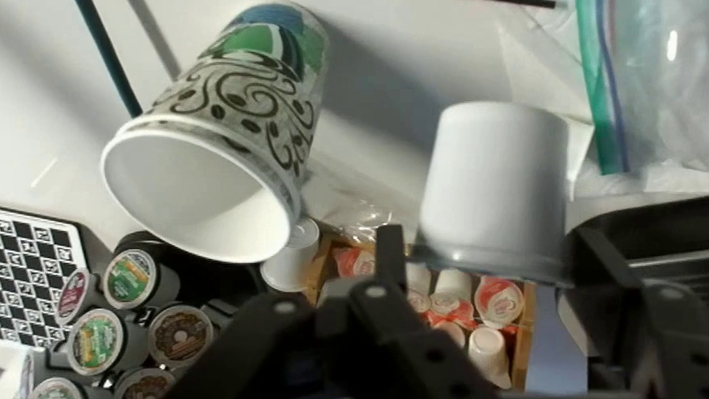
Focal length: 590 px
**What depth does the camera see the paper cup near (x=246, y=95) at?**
~263 millimetres

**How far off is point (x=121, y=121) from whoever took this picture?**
~441 millimetres

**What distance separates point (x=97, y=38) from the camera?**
~353 millimetres

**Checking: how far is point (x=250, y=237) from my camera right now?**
~302 millimetres

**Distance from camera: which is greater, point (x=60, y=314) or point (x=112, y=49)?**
Point (x=60, y=314)

